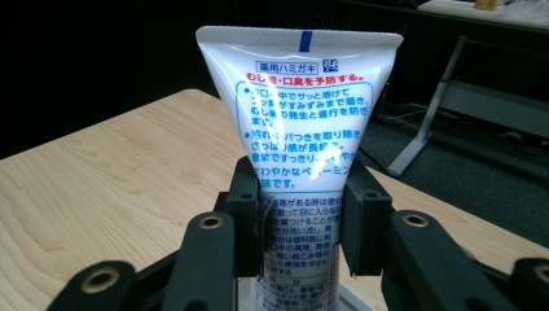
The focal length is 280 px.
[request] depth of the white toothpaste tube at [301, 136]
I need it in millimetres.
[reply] 79 millimetres
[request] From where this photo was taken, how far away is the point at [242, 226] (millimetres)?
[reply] 73 millimetres
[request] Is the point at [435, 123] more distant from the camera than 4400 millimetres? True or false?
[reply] False
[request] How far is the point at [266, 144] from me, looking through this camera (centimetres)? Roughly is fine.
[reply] 8 centimetres
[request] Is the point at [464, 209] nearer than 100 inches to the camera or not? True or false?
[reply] True
